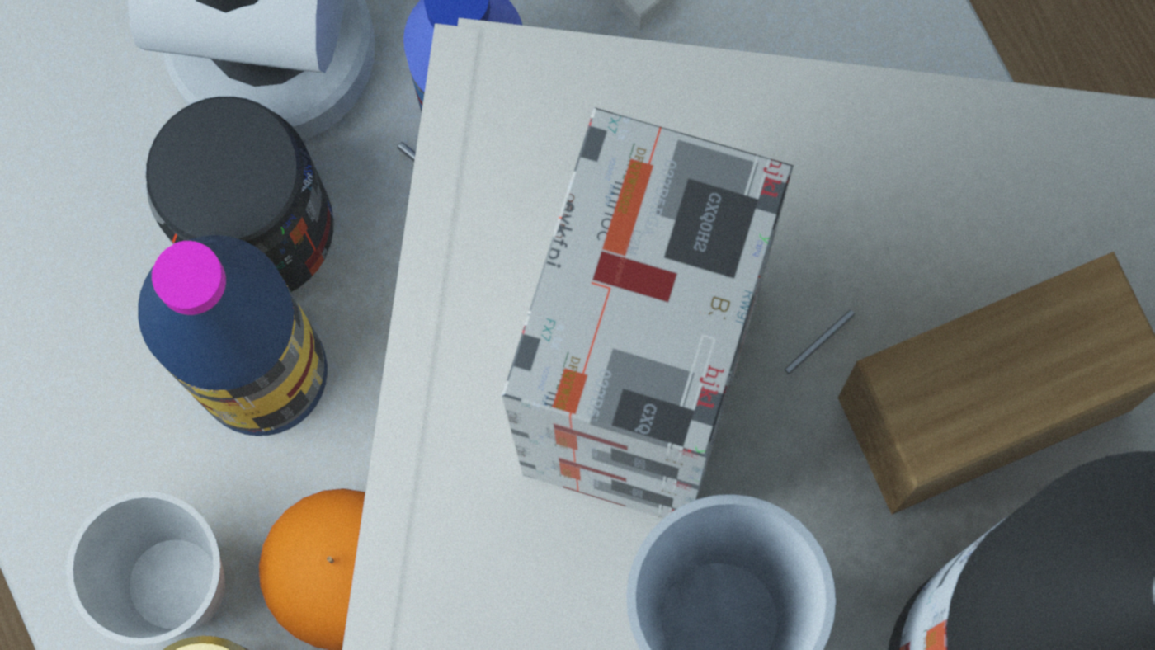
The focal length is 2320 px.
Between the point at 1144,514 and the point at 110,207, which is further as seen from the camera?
the point at 110,207

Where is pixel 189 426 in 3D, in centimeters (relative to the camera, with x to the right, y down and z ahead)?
(-20.4, 5.3, 121.9)

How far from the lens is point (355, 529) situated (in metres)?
1.135

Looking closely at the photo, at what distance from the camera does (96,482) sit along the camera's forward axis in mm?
1213

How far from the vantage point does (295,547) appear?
3.719 feet

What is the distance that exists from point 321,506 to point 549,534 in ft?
1.048

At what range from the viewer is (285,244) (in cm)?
114.9

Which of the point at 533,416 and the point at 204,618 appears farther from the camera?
the point at 204,618

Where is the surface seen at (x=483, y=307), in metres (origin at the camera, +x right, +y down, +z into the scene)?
(-0.035, -0.007, 0.864)

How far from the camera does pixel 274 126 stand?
44.56 inches

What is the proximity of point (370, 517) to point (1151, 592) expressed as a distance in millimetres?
368

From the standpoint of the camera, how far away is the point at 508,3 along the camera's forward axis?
3.687ft

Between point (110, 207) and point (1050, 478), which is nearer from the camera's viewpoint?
point (1050, 478)

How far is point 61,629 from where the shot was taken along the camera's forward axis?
1.198m

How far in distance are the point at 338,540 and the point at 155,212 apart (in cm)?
18.5

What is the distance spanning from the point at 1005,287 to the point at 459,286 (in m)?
0.203

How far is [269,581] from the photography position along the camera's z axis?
1141mm
